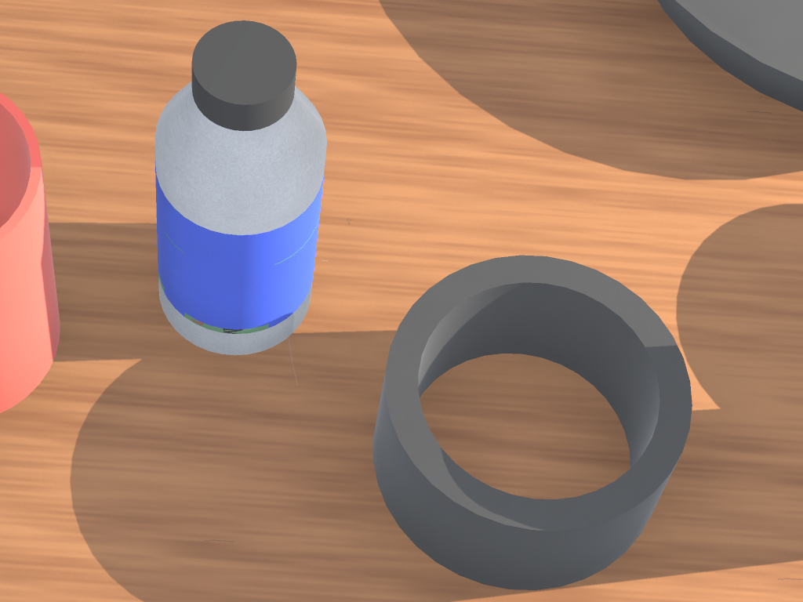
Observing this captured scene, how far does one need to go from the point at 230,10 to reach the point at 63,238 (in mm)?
116

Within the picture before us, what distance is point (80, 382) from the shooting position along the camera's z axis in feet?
2.161

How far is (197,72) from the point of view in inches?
22.33

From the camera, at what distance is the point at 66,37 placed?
0.728 m

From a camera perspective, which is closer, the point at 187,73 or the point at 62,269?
the point at 62,269

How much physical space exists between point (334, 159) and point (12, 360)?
147 mm

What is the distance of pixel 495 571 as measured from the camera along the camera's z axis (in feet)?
2.053

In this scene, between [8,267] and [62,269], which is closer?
[8,267]

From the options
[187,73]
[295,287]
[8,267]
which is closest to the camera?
[8,267]

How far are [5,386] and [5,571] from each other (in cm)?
5.9

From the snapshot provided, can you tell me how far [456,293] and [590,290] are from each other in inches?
1.70

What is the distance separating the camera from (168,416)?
2.150ft

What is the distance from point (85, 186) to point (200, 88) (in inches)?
5.60

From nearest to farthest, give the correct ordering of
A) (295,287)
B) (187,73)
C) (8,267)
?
1. (8,267)
2. (295,287)
3. (187,73)

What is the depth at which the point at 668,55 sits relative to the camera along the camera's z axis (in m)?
0.750

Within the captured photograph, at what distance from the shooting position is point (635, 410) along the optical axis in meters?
0.653

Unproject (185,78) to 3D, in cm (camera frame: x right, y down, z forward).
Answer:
(-7.9, -8.1, 72.4)

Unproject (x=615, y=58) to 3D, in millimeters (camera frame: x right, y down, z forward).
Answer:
(80, -91, 747)

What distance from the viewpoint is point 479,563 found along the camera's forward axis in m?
0.624

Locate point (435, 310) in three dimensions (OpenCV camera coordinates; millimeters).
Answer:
(11, 3, 629)

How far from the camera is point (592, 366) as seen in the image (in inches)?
26.29

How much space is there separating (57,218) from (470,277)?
15.2cm
